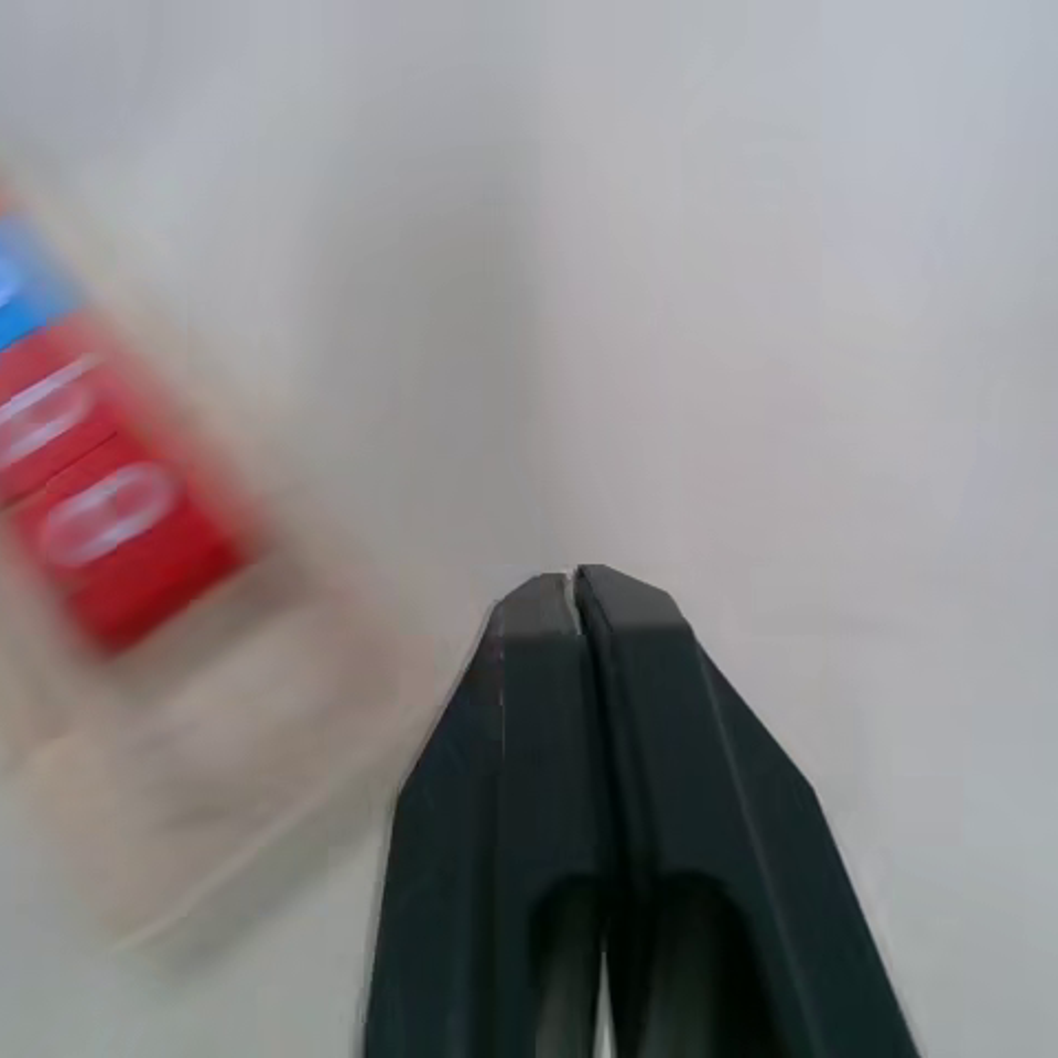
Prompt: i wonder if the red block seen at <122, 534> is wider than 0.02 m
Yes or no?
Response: yes

